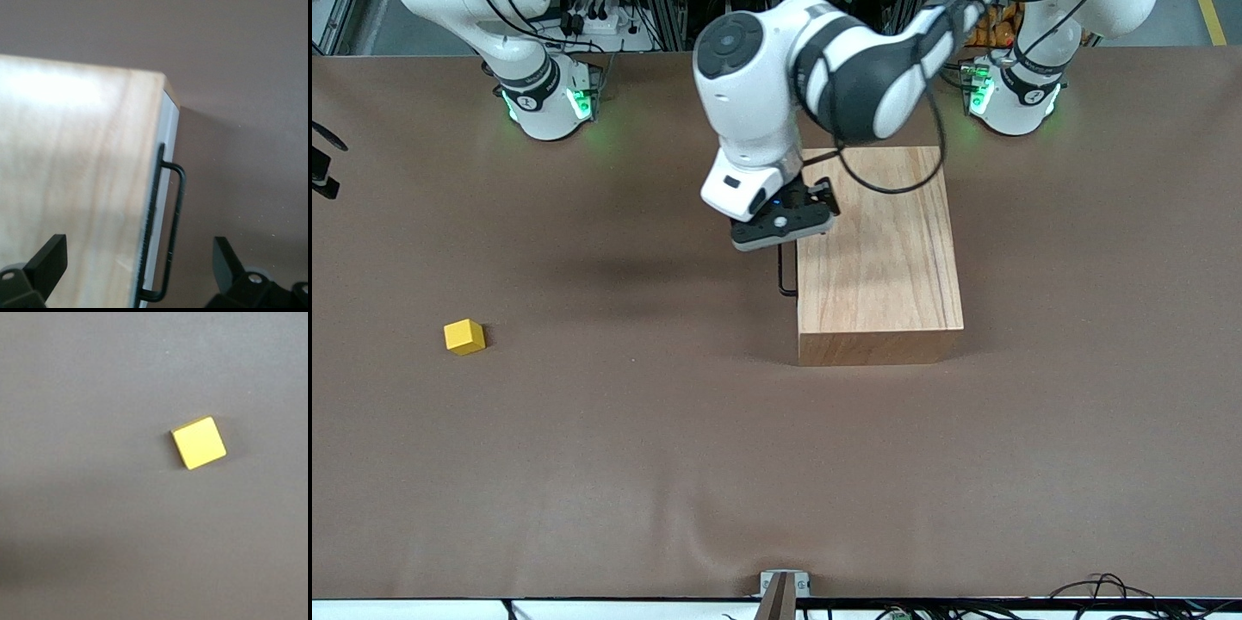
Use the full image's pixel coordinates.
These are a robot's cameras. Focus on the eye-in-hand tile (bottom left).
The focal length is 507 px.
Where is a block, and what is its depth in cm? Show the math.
Location: (197, 443)
Opposite edges: (177, 451), (221, 434)
Size in pixels = sqrt((221 - 177)**2 + (451 - 434)**2) = 47 px
Physical size ~ 5.8 cm
Depth = focal length * physical size / size in pixels = 507 * 5.8 / 47 = 62.6 cm
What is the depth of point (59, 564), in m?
0.68
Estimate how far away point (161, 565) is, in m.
0.68
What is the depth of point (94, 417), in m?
0.65
